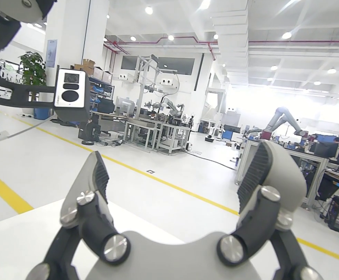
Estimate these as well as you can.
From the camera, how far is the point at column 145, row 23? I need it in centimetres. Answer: The point at column 145, row 23 sits about 538.2 centimetres away.
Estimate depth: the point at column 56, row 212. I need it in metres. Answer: It's 0.476 metres away.
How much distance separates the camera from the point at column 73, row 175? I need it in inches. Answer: Estimated at 80.5 inches.
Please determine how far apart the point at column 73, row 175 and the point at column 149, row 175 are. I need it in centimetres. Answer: About 103.1 centimetres apart.
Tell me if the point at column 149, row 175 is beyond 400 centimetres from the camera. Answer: no
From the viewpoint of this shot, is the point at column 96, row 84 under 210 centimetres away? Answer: no
